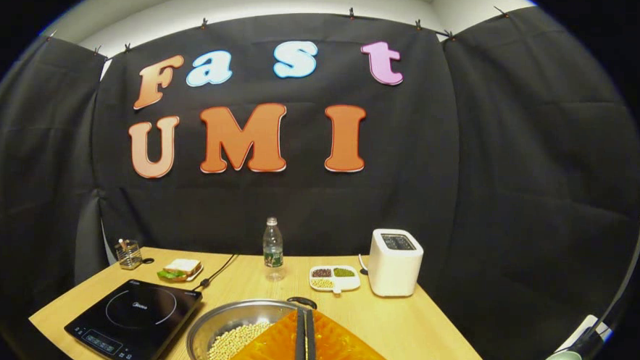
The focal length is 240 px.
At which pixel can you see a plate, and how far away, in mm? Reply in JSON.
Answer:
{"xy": [195, 275], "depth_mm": 600}

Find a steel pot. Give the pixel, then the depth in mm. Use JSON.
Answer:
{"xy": [231, 320], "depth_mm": 372}

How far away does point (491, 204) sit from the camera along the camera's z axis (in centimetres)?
73.1

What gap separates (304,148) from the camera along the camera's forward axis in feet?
3.046

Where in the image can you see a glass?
(127, 253)

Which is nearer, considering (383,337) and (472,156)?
(383,337)

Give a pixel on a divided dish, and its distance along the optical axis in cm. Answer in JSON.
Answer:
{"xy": [333, 277], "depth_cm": 65.2}

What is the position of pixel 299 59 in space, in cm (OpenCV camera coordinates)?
(-7.7, -61.9, 90.9)

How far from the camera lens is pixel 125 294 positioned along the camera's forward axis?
0.361 metres

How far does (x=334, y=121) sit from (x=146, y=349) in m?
1.015

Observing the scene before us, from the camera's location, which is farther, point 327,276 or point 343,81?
point 343,81

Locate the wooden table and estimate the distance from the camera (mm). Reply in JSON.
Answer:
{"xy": [417, 328], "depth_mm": 393}

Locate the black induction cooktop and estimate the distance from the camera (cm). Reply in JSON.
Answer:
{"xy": [134, 324], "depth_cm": 27.0}

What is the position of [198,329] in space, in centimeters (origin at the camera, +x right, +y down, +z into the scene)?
(-22.5, 30.9, 30.2)

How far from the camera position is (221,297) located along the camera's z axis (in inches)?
20.42

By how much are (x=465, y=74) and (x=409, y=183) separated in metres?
0.685

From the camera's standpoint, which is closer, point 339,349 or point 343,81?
point 339,349

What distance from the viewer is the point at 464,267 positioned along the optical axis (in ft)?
2.603

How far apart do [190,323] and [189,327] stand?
0.049ft

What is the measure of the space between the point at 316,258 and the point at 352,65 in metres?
0.931

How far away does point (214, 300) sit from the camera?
1.639ft

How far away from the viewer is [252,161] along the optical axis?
0.910 metres

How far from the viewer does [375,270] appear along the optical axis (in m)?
0.577
